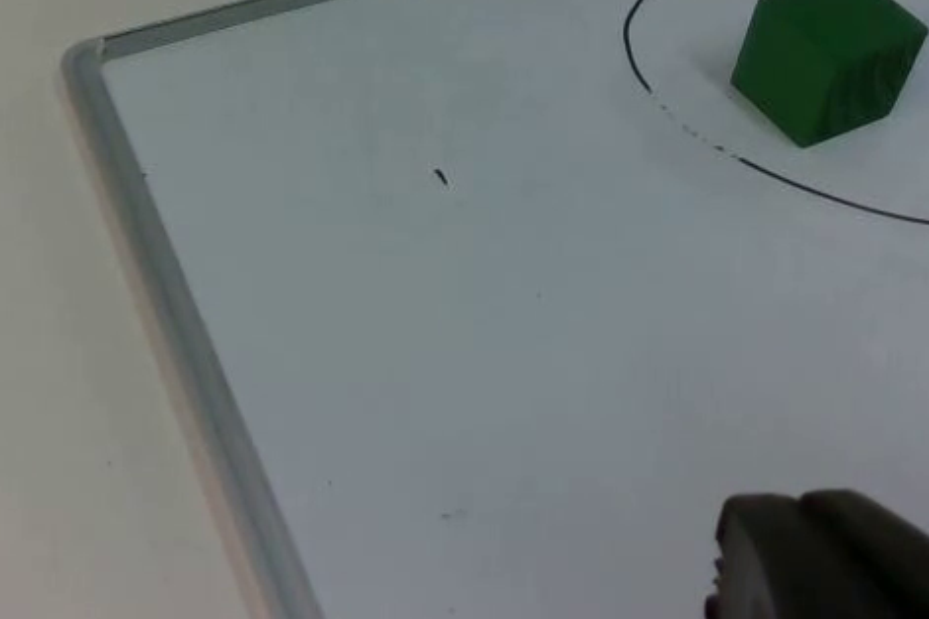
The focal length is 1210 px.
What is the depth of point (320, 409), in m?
0.446
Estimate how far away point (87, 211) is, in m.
0.518
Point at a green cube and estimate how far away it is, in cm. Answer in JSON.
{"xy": [831, 48], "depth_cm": 50.5}
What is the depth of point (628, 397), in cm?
45.0
